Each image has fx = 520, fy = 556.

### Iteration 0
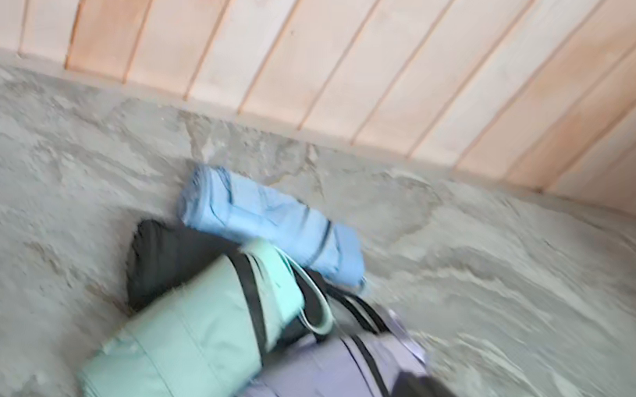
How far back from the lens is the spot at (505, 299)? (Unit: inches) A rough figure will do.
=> 23 inches.
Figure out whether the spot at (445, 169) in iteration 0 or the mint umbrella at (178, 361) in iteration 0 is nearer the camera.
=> The mint umbrella at (178, 361) in iteration 0.
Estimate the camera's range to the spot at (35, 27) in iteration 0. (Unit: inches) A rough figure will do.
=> 17 inches.

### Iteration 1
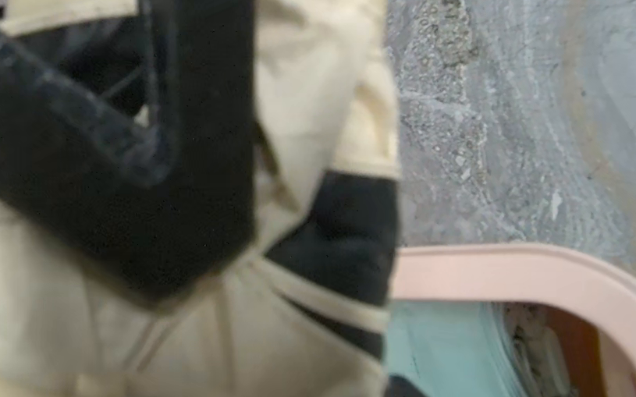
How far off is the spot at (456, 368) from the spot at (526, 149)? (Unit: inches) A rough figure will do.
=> 5 inches.
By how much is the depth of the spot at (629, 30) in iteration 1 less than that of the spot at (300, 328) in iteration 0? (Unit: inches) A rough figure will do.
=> 5 inches.

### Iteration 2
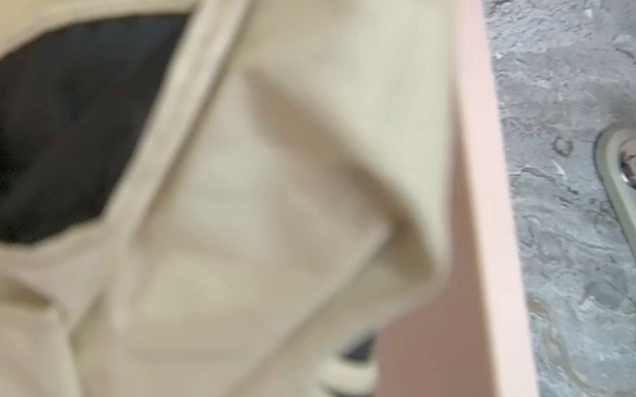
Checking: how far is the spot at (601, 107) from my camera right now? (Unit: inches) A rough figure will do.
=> 15 inches.
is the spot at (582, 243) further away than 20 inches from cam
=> No.

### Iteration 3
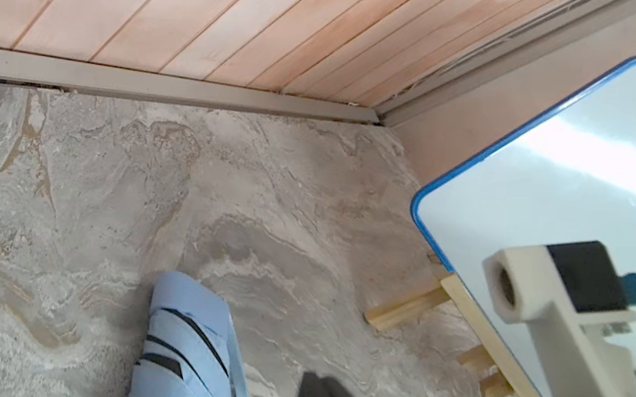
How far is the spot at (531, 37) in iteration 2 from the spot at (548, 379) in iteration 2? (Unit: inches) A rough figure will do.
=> 7 inches.
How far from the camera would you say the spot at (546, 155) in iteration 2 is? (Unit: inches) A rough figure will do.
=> 14 inches.
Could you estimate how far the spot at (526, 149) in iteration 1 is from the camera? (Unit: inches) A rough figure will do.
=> 12 inches.
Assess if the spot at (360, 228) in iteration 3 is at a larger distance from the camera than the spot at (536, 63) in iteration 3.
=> No.
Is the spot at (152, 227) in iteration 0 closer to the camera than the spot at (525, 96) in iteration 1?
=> No.
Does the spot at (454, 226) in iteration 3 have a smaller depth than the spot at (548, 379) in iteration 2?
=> No.
